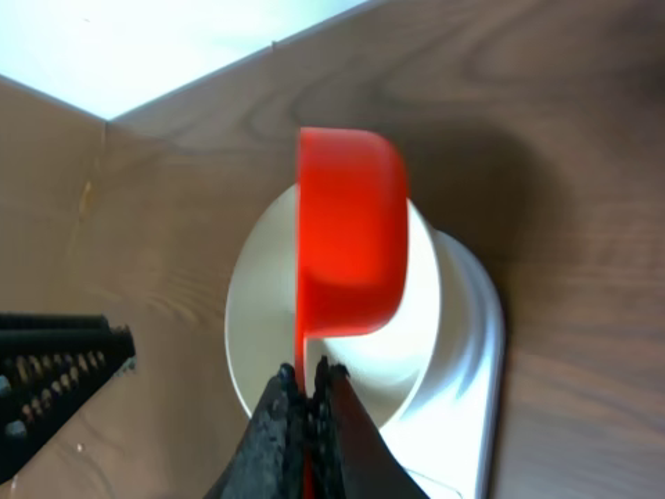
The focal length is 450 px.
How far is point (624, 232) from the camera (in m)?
0.251
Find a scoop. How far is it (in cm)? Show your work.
Location: (351, 168)
Endpoints: (299, 259), (407, 260)
Span in the image = sqrt((407 - 299)^2 + (260 - 259)^2) = 108 px
Physical span: about 2.4 cm
Distance from the camera = focal length * physical span / span in the image = 450 * 2.4 / 108 = 10.0 cm
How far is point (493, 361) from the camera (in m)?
0.268
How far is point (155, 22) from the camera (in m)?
0.559
